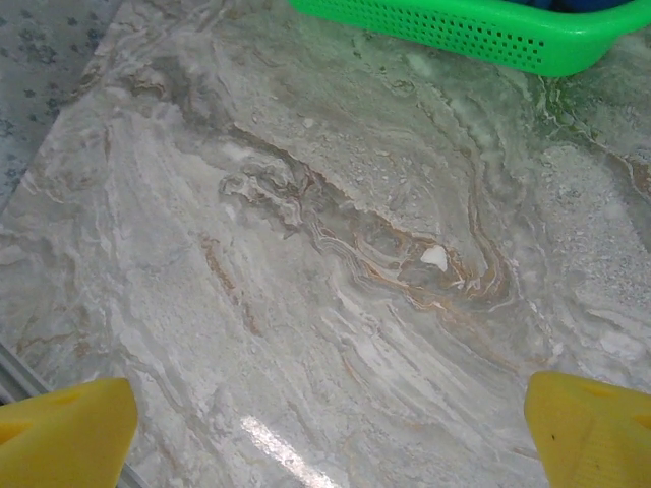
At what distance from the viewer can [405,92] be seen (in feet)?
1.171

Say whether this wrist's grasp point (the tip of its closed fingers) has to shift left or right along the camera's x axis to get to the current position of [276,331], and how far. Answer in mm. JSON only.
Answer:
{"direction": "left", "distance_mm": 45}

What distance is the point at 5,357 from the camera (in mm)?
451

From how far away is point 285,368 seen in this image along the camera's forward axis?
33.4 cm

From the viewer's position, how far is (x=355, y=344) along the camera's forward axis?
0.319m

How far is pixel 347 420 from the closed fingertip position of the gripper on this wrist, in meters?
0.237

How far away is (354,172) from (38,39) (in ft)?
1.581

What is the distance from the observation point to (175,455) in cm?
34.9

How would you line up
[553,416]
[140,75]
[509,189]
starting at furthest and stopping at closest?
[140,75], [509,189], [553,416]

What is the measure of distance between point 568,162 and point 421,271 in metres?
0.137

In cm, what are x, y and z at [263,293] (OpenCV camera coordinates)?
(-5.7, 4.4, 35.7)

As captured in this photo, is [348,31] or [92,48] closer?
[348,31]

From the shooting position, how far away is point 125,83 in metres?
0.491

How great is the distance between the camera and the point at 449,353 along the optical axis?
0.963ft

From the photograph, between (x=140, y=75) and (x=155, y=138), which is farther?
(x=140, y=75)

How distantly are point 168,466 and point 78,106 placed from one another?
1.474 feet

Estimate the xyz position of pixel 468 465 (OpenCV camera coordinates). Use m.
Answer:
(0.098, 0.153, 0.272)

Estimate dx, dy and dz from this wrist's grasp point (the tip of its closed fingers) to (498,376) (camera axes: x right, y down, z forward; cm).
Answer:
(12.0, 5.8, 18.5)

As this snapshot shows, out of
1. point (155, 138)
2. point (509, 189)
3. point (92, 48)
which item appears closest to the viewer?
point (509, 189)

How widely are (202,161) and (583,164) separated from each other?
346mm

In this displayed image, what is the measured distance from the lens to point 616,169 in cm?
28.5

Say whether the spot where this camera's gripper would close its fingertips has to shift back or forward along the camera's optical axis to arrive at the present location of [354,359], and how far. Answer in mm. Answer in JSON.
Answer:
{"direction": "forward", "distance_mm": 223}

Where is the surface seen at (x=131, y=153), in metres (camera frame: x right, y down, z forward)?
(-0.227, -0.106, 0.458)

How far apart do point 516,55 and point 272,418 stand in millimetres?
340

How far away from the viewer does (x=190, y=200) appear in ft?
1.349

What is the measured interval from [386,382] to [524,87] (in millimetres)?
262

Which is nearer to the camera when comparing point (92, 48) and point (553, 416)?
point (553, 416)
